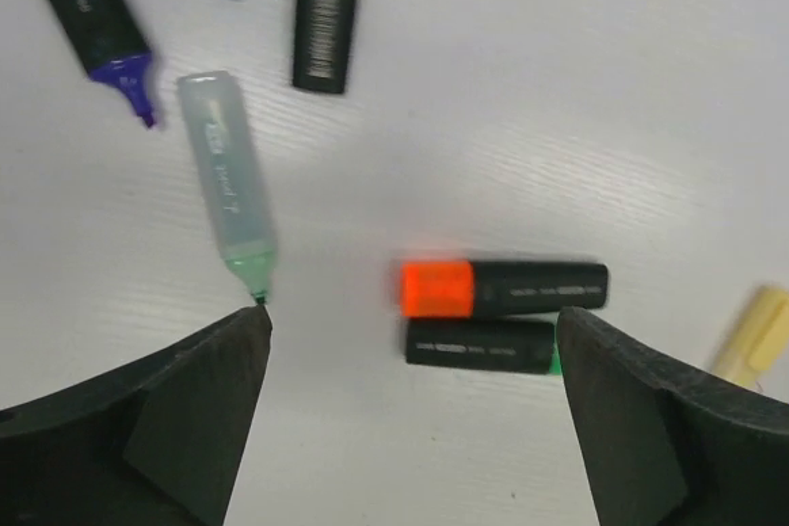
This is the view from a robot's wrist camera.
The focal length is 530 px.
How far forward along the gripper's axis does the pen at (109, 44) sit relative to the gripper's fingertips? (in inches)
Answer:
4.5 in
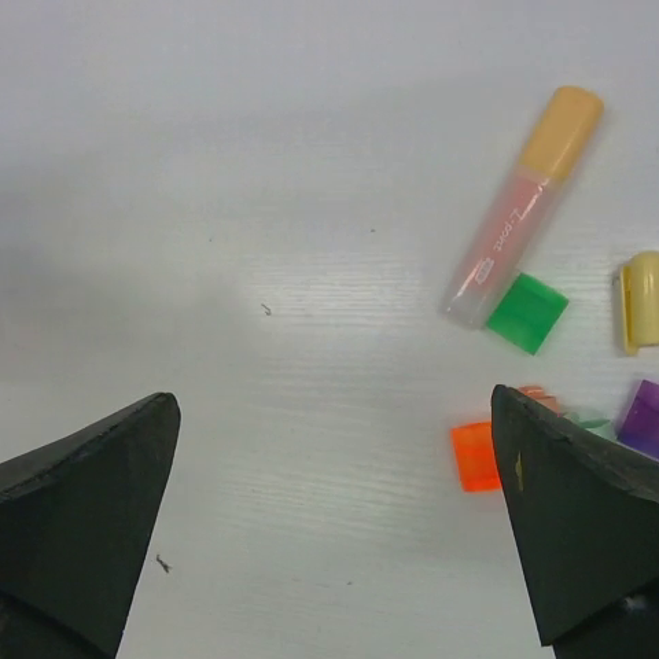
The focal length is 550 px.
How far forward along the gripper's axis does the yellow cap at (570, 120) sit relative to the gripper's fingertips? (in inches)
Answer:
5.7 in
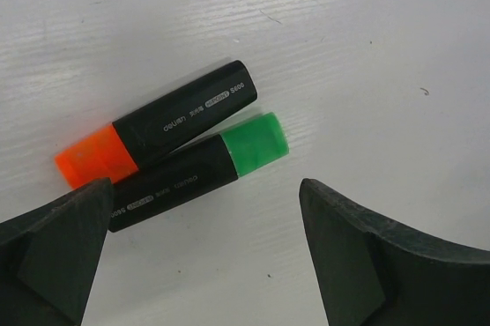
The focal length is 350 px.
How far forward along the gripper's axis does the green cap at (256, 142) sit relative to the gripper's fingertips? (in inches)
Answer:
1.4 in
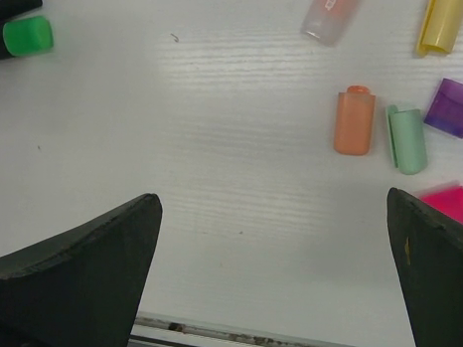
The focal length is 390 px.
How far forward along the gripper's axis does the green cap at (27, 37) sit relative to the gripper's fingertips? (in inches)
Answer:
7.1 in
